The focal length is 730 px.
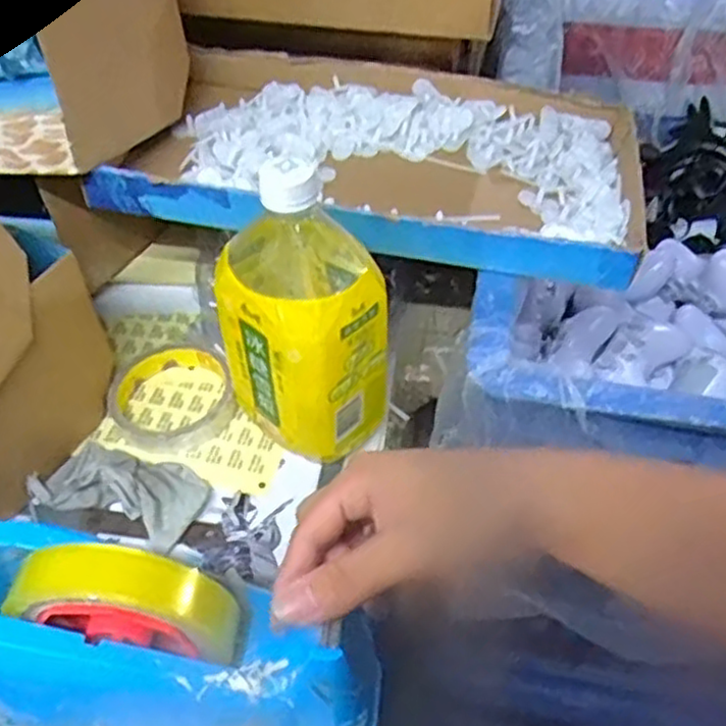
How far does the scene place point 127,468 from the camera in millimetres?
472

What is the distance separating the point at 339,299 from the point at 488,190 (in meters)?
0.205

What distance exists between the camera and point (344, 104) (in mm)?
580

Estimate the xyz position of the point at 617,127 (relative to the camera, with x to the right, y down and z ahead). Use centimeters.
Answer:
(19.5, -18.0, 56.3)

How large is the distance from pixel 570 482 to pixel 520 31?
21.36 inches

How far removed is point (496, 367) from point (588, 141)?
0.822 ft

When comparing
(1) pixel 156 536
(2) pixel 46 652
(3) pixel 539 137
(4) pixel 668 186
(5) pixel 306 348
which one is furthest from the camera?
(4) pixel 668 186

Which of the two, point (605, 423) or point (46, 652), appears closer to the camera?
point (46, 652)

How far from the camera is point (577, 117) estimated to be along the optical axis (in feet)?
1.927

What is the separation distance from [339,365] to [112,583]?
16.8cm

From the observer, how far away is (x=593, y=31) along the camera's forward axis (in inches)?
41.44

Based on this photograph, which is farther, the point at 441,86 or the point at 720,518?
the point at 441,86

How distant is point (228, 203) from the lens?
1.557 feet

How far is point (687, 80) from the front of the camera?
40.66 inches

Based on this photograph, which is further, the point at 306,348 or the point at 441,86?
the point at 441,86

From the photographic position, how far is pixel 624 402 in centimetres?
40.2

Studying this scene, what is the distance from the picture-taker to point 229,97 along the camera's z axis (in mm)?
618

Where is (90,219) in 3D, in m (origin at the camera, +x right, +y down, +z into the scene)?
(-0.214, -0.112, 0.577)

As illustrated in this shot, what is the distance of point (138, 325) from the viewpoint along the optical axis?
1.959 ft

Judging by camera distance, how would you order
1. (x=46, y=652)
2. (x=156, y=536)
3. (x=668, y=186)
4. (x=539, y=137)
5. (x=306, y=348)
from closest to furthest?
(x=46, y=652)
(x=306, y=348)
(x=156, y=536)
(x=539, y=137)
(x=668, y=186)

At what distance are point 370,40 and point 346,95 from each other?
50mm

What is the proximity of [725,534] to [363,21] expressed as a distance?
454 millimetres

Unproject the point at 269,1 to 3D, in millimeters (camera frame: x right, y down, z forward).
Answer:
(-73, -284, 578)
